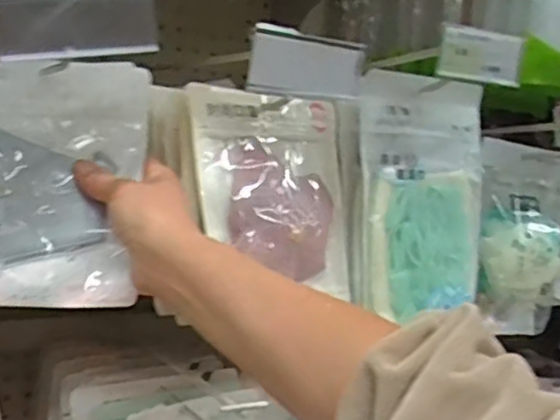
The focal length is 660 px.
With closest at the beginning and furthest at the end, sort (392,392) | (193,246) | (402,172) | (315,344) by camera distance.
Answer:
1. (392,392)
2. (315,344)
3. (193,246)
4. (402,172)

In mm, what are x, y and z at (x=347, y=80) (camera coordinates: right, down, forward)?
(50, -97, 505)

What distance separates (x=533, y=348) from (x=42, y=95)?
2.940ft

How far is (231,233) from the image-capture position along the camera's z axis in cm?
51.3

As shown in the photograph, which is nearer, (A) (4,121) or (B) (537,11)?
(A) (4,121)

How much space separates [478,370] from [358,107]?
0.340 meters

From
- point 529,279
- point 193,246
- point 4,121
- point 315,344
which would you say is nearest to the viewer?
point 315,344

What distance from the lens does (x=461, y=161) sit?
2.164 feet

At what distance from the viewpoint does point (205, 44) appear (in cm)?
85.9

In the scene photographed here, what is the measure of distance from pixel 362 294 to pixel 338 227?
0.216 feet

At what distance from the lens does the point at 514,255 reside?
2.417 feet

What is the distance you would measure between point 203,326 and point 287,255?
152 mm

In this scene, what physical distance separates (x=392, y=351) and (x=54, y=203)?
0.294 meters

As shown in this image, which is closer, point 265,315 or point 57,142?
point 265,315

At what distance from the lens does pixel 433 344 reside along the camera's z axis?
31.0 centimetres

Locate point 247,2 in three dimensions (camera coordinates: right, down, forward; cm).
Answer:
(-4.5, -27.9, 89.8)

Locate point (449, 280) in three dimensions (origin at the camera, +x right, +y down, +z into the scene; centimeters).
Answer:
(16.2, 6.7, 64.2)

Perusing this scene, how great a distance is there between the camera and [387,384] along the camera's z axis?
0.982ft

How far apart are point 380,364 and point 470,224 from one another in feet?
1.313

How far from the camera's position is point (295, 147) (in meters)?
0.578

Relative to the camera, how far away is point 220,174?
0.515 metres

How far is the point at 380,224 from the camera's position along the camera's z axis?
60.4cm

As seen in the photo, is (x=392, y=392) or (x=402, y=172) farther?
(x=402, y=172)
